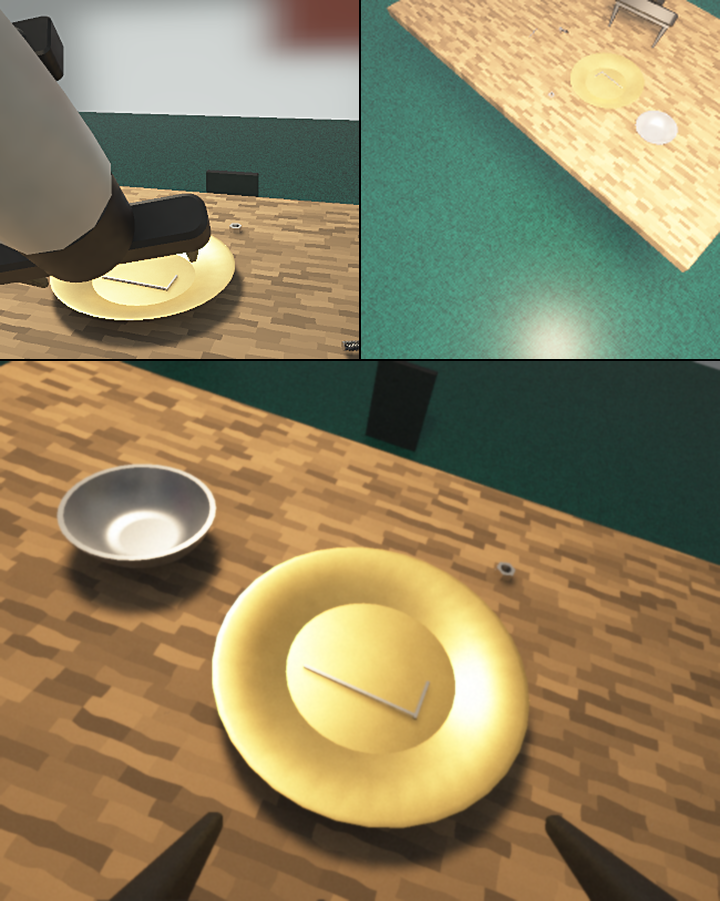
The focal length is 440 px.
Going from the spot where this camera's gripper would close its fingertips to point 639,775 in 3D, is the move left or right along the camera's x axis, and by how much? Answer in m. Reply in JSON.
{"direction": "right", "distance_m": 0.153}

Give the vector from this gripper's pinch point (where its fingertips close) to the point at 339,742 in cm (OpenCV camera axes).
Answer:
(-1.9, -0.6, 8.2)

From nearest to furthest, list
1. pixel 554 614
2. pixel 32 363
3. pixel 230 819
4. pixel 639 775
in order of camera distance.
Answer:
pixel 230 819 → pixel 639 775 → pixel 554 614 → pixel 32 363

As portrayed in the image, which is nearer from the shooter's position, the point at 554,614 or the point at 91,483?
the point at 91,483

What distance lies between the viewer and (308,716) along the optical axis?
0.236 metres

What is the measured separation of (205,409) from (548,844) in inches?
16.90

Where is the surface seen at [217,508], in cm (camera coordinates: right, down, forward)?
(-10.6, -9.1, 32.5)

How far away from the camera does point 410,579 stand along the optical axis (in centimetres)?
29.6

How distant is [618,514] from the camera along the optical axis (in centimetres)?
210.3

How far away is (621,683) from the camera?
0.289 metres

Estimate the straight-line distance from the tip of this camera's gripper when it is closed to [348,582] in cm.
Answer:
17.2

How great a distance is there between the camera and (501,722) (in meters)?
0.241

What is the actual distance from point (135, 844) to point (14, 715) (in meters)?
0.092

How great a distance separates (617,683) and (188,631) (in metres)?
0.276

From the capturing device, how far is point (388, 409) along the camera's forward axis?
2019 millimetres

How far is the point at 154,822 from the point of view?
19.9 centimetres

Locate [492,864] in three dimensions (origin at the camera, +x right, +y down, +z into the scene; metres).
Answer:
(0.064, 0.113, 0.211)

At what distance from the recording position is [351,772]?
21.6cm

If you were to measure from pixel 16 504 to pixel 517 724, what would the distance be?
353 mm

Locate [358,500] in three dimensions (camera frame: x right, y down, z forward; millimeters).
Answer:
(-1, -107, 357)

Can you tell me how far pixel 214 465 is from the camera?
35.4 centimetres

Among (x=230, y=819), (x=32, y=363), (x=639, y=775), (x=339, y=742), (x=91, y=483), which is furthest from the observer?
(x=32, y=363)

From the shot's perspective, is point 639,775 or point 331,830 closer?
point 331,830

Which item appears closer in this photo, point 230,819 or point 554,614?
point 230,819

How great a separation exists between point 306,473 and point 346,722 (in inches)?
8.91

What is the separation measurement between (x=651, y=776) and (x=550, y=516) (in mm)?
229

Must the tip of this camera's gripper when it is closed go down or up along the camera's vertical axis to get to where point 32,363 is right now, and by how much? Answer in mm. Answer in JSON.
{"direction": "up", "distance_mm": 308}
